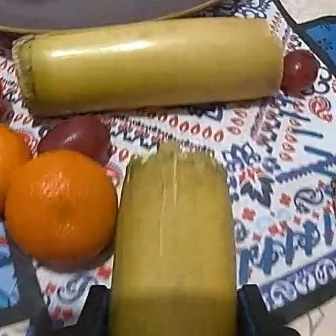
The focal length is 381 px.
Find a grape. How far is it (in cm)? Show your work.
Position in the image: (75, 135)
Endpoints: (48, 130), (111, 142)
Apparent size = √((111 − 48)² + (142 − 130)²) = 64 px
Real size ≈ 2.4 cm
Distance from the camera = focal length × real size ÷ apparent size = 381 × 2.4 ÷ 64 = 14.3 cm
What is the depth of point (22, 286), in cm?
12.0
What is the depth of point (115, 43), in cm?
13.3
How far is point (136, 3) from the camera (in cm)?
17.7
